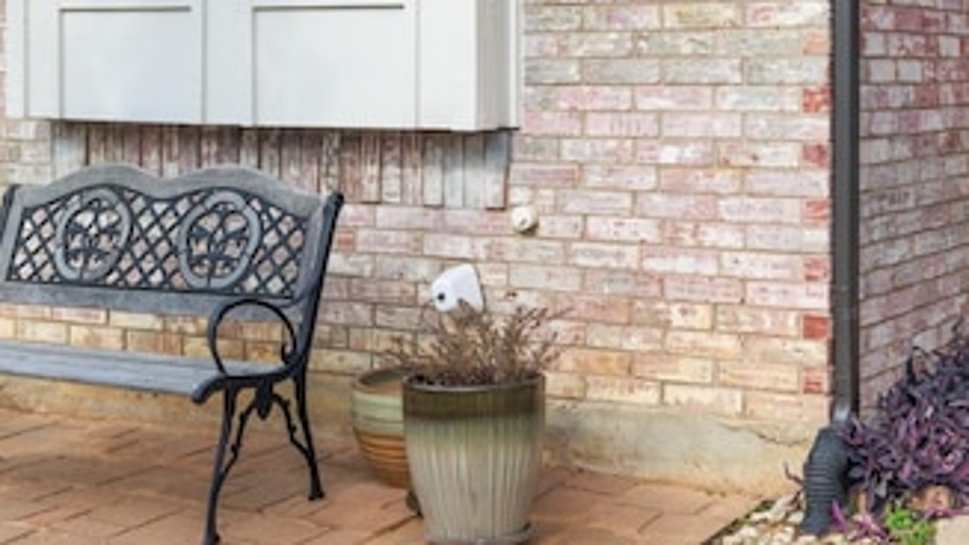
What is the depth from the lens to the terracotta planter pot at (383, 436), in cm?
509.0
